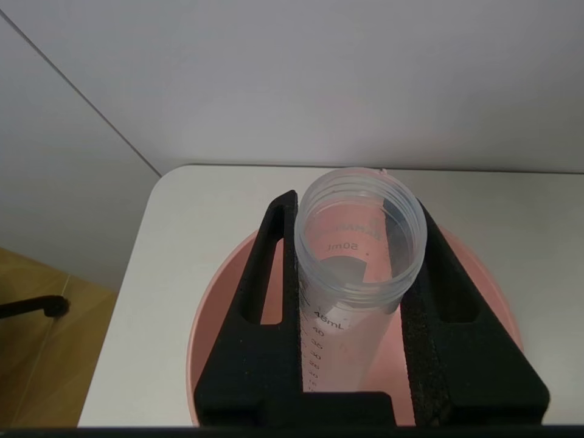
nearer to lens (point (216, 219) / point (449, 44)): point (449, 44)
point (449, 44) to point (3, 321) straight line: 141.7 centimetres
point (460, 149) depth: 25.9 centimetres
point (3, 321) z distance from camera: 118.8 centimetres
